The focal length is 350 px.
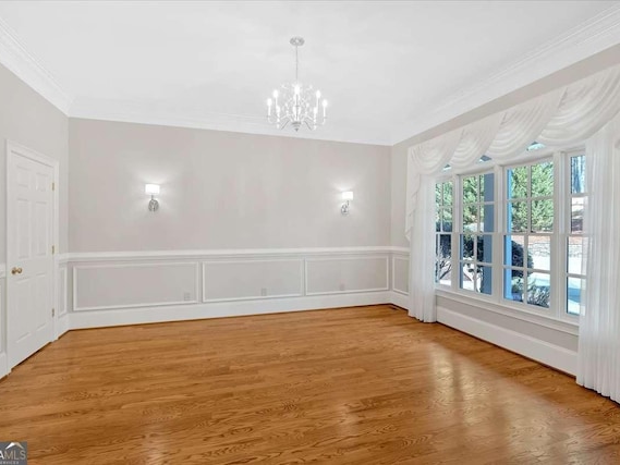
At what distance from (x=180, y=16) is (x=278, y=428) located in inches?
125

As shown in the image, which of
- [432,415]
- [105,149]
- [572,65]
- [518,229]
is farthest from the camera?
[105,149]

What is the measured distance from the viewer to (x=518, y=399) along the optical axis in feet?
9.14

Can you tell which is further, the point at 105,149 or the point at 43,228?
the point at 105,149

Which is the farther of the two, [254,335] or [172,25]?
[254,335]

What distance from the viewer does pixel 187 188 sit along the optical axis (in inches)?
197

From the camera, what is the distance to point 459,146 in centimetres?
436

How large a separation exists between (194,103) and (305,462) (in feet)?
14.1

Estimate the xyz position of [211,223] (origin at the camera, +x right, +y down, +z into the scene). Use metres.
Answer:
(-1.45, -0.13, 5.16)

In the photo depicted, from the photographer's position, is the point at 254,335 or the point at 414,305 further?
the point at 414,305

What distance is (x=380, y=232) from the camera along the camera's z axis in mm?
6057

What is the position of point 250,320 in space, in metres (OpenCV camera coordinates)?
(-0.87, 1.28, 5.05)

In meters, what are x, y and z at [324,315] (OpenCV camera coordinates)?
(0.22, 1.27, 5.37)

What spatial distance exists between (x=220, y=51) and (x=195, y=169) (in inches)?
82.8

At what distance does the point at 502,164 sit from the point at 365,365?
107 inches

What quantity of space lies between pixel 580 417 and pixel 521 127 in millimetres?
2564

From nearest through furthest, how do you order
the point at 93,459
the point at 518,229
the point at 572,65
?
the point at 93,459 → the point at 572,65 → the point at 518,229

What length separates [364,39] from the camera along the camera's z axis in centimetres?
312

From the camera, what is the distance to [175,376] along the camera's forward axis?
3.19 metres

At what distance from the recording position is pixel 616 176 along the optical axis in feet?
9.06

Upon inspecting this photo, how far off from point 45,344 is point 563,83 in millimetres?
6011

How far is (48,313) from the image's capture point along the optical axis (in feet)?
13.2

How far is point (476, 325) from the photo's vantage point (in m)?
4.30
